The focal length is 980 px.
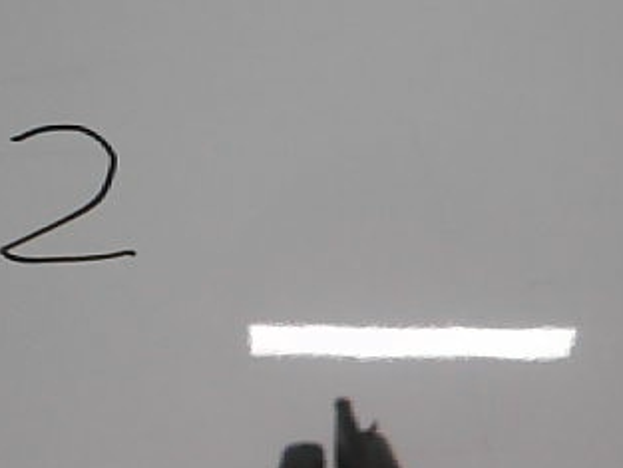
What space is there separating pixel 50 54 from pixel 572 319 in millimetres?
232

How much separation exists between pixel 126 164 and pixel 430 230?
0.404 feet

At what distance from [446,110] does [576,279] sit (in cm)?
8.3

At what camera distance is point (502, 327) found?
0.376 m

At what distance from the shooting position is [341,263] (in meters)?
0.381

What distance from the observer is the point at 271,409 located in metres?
0.373

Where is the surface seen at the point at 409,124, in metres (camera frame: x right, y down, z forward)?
(0.039, -0.044, 0.390)

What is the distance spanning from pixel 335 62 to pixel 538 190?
3.76 inches

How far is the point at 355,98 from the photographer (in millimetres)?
392

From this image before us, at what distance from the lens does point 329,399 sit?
1.223 ft

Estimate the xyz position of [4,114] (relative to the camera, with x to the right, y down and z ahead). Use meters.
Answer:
(-0.122, -0.048, 0.394)

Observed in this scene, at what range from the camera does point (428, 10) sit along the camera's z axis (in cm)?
39.8

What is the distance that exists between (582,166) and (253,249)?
0.436 feet

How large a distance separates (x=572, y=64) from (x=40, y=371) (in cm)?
24.0

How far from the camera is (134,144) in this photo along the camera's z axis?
0.391 m

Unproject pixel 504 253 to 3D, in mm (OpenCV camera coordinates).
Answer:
(75, 8, 380)

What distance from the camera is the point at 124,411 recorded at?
1.225 ft

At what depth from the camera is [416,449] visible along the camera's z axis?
0.370 meters
